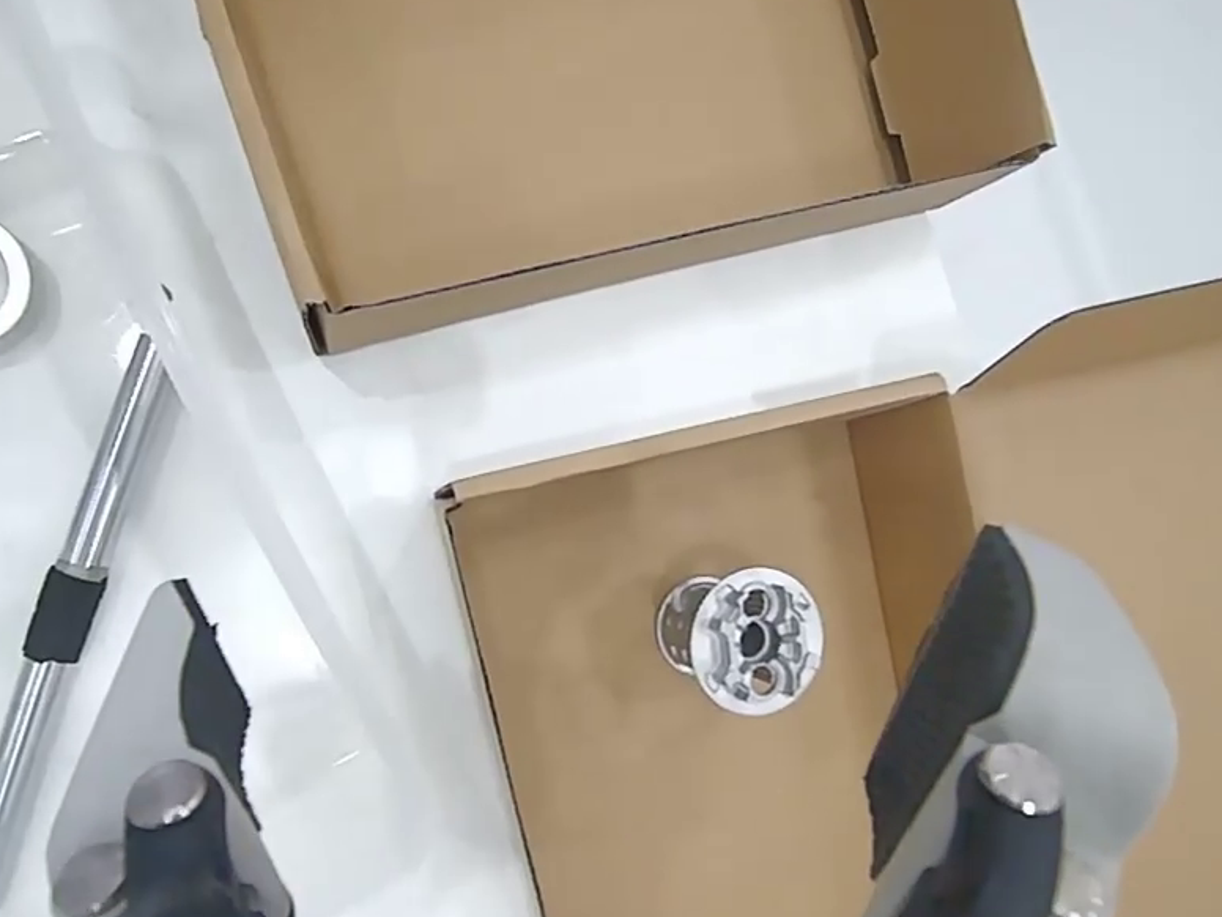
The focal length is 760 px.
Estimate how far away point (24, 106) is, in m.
0.264
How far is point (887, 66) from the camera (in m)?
0.354
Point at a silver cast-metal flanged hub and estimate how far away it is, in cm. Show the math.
Pixel: (739, 635)
Edge pixels: (730, 574), (751, 714)
Size in the image = √((751 − 730)² + (714 − 574)²) = 142 px
True size ≈ 5.3 cm
Depth = focal length × true size ÷ size in the image = 760 × 5.3 ÷ 142 = 28.4 cm
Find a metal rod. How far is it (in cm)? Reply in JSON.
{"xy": [11, 774], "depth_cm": 26.6}
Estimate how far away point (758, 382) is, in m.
0.351
